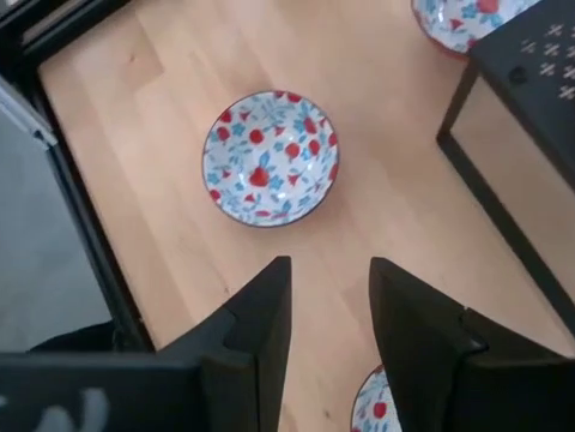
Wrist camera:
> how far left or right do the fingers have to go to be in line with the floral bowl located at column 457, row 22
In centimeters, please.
14.1 centimeters to the right, more or less.
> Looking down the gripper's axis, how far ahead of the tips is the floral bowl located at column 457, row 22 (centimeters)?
It's 30.8 centimeters.
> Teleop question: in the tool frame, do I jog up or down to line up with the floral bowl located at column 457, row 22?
The gripper should go up.
